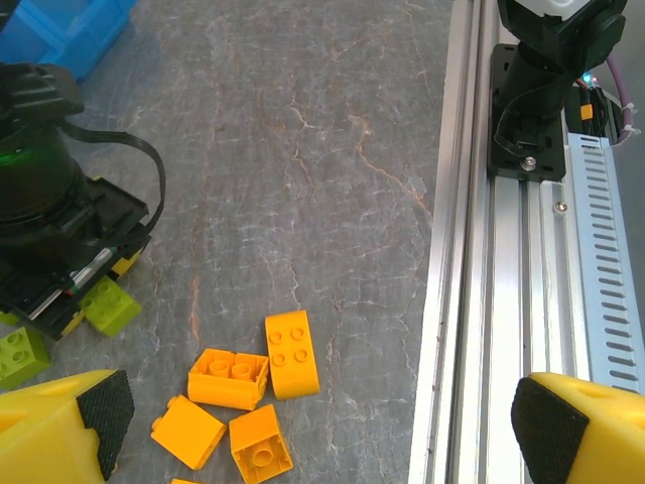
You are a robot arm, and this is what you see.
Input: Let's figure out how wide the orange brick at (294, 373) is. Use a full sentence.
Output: From the image, the width of the orange brick at (294, 373) is estimated at 3.1 cm.
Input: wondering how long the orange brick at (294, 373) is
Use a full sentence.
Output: The real-world length of the orange brick at (294, 373) comes to approximately 6.0 cm.
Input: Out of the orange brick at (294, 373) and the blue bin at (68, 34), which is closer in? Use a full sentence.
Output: Comparing the orange brick at (294, 373) and the blue bin at (68, 34), the smaller distance from the camera belongs to the orange brick.
